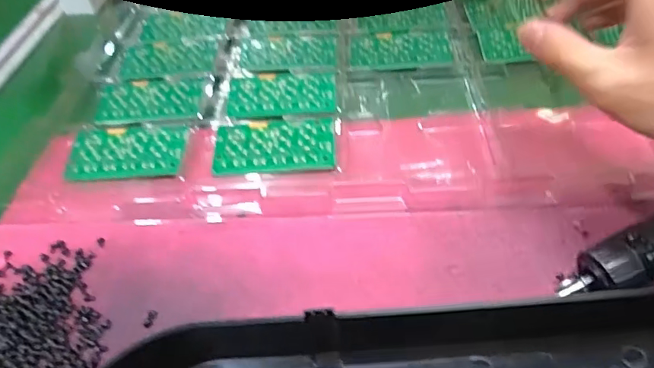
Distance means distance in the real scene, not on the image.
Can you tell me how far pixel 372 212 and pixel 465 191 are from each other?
0.068 m

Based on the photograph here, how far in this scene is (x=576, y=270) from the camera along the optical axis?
30.0cm

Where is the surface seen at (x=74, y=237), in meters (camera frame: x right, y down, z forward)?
(-0.174, 0.037, 0.343)

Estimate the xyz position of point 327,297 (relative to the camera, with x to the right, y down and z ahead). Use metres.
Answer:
(0.000, 0.068, 0.299)

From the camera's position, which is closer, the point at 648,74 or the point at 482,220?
the point at 648,74

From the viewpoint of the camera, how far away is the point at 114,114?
43.1 centimetres

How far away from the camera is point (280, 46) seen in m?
0.489

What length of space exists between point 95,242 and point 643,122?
0.332 metres

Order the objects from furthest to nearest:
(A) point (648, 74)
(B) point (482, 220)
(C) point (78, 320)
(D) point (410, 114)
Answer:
(D) point (410, 114) > (B) point (482, 220) > (C) point (78, 320) > (A) point (648, 74)

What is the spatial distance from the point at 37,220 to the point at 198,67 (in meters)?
0.201

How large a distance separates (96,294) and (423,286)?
205mm

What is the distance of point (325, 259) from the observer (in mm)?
319

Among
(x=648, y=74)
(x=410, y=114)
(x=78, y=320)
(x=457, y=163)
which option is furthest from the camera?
(x=410, y=114)

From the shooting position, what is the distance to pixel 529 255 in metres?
0.313

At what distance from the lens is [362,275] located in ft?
1.014

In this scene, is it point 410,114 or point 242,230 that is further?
point 410,114

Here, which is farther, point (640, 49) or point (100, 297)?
point (100, 297)

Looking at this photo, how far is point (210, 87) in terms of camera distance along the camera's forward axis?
44.4 cm

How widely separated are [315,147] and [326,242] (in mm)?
84

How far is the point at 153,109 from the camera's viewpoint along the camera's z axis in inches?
17.06

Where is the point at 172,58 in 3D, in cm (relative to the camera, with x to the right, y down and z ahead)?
(-15.0, -12.2, 48.4)

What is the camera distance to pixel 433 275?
307mm

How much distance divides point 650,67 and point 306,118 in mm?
235
